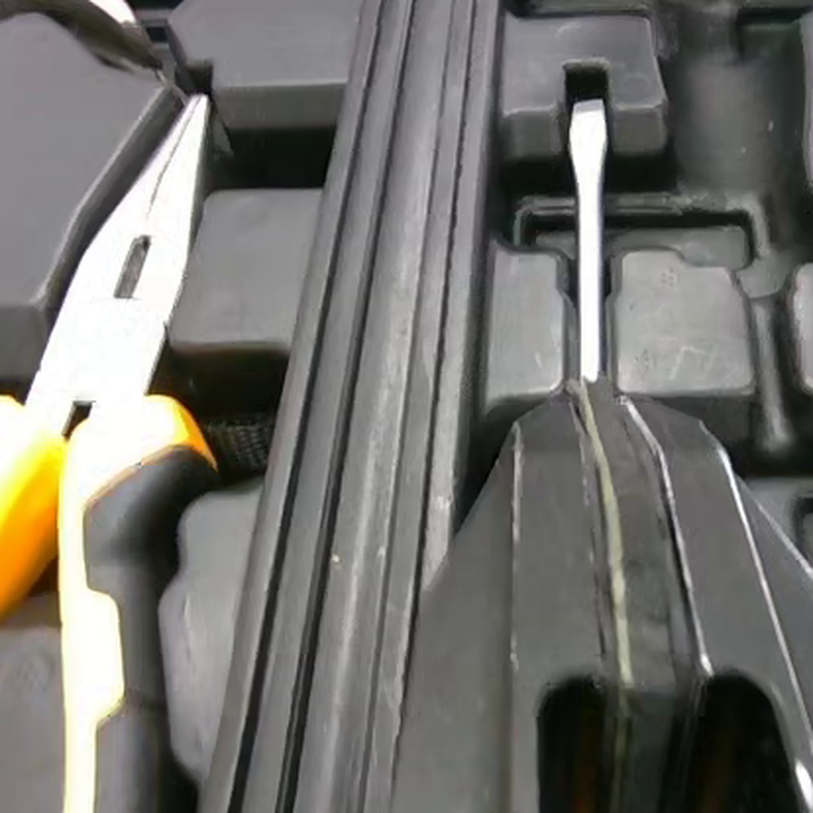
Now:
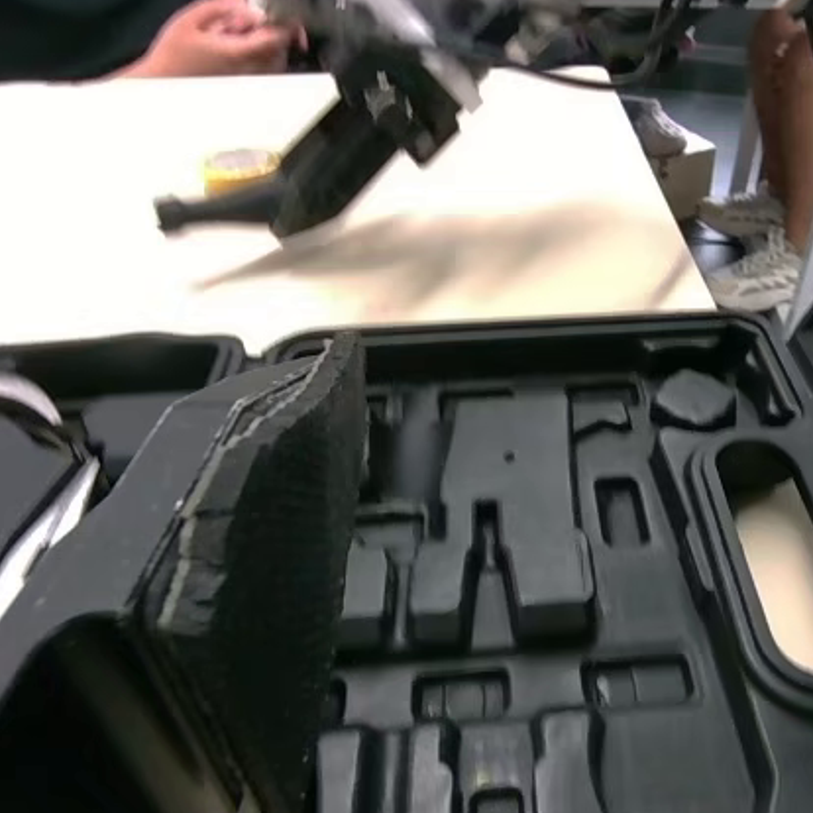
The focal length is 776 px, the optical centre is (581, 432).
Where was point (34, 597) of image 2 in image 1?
on the gripper
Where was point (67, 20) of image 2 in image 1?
out of view
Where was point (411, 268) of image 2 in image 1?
out of view
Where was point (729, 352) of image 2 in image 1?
out of view
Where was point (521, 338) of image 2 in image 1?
out of view
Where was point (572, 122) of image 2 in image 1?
out of view
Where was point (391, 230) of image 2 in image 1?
out of view
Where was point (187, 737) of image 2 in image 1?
on the gripper
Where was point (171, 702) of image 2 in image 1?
on the gripper
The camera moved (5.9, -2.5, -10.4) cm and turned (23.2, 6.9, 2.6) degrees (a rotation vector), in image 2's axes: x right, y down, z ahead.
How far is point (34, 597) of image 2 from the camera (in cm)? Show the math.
Match in image 1: it moves with the camera, so can't triangulate
Estimated depth ≈ 5.3 cm
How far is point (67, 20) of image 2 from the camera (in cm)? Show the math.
Match in image 1: out of view, so can't triangulate
Estimated depth ≈ 80.8 cm
